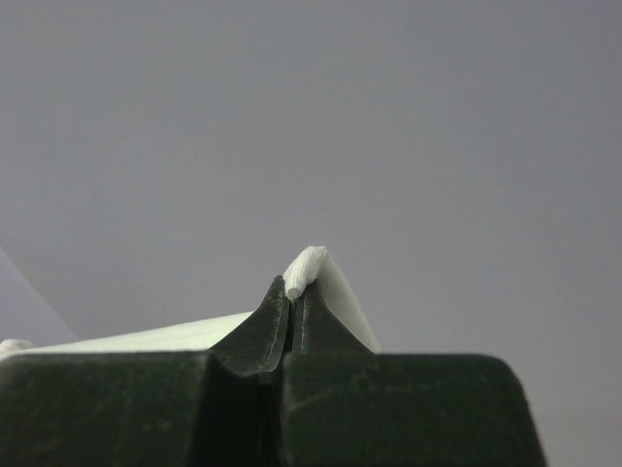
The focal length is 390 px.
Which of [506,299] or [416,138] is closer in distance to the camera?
[416,138]

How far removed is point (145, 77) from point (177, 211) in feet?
0.519

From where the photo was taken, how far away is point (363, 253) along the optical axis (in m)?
0.392

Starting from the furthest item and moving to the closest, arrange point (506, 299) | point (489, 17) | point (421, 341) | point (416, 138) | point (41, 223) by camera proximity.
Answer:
1. point (41, 223)
2. point (421, 341)
3. point (506, 299)
4. point (416, 138)
5. point (489, 17)

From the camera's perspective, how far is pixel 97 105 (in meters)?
0.451

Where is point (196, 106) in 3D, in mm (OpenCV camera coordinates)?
(-116, -129, 390)

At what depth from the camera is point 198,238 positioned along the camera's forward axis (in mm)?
492

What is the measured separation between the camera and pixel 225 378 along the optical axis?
1.54 inches

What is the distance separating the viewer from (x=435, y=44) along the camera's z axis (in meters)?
0.272

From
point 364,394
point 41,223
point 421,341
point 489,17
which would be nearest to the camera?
point 364,394

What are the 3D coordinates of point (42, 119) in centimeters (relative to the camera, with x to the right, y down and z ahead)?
(-35.4, -15.1, 50.5)

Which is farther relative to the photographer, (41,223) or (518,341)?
(41,223)

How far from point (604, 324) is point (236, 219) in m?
0.369

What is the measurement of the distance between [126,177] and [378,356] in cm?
52.7

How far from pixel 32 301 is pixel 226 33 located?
715 millimetres

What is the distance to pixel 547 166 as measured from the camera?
27.9 centimetres

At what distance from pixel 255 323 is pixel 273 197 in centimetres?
31.6

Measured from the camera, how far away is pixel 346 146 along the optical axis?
1.119 ft

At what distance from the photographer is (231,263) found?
49.0 centimetres

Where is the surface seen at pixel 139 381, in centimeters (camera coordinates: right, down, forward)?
(-1.5, 1.3, 3.3)

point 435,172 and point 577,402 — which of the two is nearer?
point 435,172

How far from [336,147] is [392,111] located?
0.060 metres

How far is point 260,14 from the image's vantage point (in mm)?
315
